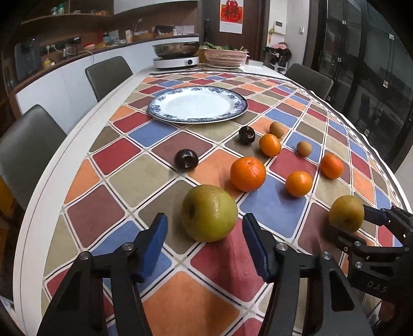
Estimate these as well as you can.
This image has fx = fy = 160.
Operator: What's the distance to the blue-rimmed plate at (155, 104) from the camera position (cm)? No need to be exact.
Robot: About 31 cm.
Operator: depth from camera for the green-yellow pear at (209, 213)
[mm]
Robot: About 111 mm.
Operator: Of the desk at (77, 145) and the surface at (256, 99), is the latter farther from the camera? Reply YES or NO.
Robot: YES.
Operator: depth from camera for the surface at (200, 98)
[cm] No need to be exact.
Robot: About 35 cm.
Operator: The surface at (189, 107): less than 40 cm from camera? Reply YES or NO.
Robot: YES.
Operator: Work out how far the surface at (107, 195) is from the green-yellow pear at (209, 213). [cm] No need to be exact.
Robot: About 13 cm.
